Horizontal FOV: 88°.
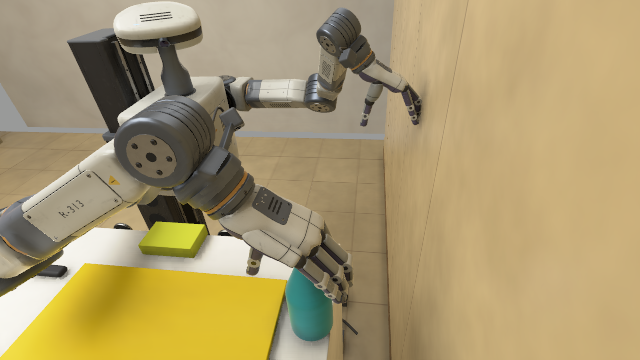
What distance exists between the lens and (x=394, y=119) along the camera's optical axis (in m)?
1.53

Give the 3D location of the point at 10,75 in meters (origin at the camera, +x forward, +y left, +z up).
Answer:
(2.902, 2.716, 0.917)

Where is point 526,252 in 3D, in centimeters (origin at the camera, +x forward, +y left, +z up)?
(23.9, -14.9, -5.2)

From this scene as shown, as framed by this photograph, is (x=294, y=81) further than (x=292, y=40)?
No

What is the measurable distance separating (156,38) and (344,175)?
1.67 metres

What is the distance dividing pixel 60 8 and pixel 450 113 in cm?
318.2

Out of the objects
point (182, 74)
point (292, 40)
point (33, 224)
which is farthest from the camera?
point (292, 40)

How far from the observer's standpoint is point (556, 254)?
20.1cm

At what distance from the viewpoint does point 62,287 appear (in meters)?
0.58

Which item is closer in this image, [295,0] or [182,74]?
[182,74]

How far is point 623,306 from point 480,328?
7.81 inches

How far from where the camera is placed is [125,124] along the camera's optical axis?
271 mm

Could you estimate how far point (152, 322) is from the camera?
1.638ft

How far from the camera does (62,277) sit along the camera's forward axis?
23.37 inches

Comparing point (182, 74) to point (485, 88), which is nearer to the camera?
point (485, 88)

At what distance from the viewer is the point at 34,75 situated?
2.87 metres

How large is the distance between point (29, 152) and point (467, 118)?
3554 millimetres

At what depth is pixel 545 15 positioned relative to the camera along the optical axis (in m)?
0.23

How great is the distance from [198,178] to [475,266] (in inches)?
11.47

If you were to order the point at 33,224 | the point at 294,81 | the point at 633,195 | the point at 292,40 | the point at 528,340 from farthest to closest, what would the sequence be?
the point at 292,40, the point at 294,81, the point at 33,224, the point at 528,340, the point at 633,195

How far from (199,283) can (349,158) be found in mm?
1978

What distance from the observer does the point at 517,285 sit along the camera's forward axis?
0.822 ft

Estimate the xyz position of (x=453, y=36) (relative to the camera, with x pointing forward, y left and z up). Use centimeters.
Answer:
(47.9, -19.3, 20.8)
